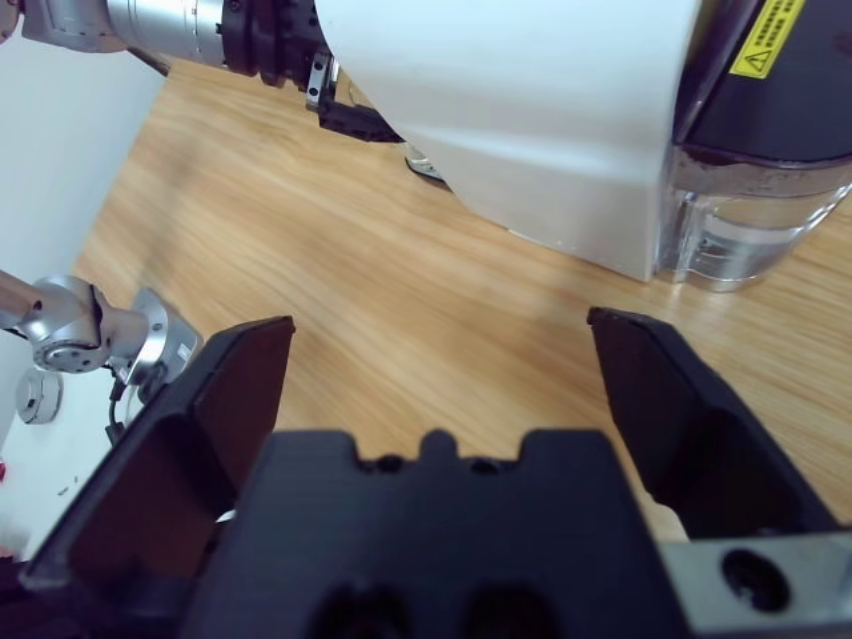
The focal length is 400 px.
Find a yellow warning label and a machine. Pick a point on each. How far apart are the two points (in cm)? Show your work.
Yellow warning label: at (759, 53), depth ≈ 14.1 cm
Machine: at (667, 139), depth ≈ 15.3 cm
Difference across the image ≈ 4.0 cm
Depth difference = 15.3 − 14.1 = 1.2 cm
Straight-line distance = √(difference across the image² + depth difference²) = √(4.0² + 1.2²) = 4.2 cm
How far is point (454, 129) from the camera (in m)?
0.227
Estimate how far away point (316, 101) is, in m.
0.313
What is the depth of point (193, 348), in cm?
52.4
